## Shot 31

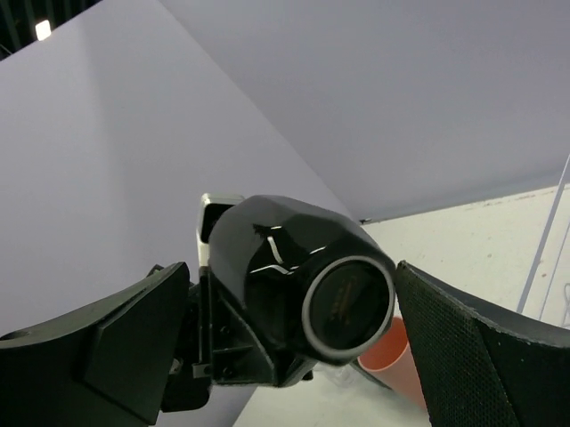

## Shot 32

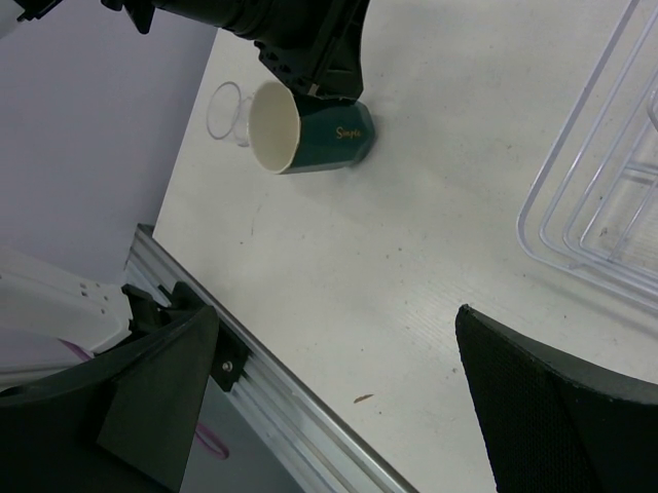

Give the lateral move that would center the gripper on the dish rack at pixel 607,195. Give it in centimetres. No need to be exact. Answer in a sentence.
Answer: With respect to the gripper tips, the lateral displacement of the dish rack at pixel 607,195 is 20 cm right.
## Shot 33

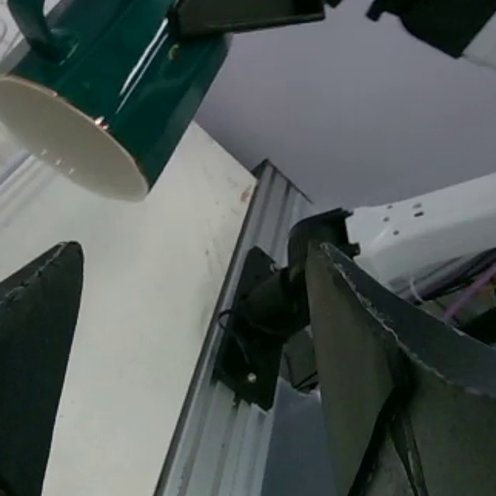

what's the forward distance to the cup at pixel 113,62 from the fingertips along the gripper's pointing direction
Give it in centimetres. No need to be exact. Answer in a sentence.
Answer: The remaining forward travel before the fingers are even with the cup at pixel 113,62 is 12 cm.
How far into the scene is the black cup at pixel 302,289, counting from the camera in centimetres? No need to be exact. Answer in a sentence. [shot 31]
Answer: The range from the camera to the black cup at pixel 302,289 is 14 cm.
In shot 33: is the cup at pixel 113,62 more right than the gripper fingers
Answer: No
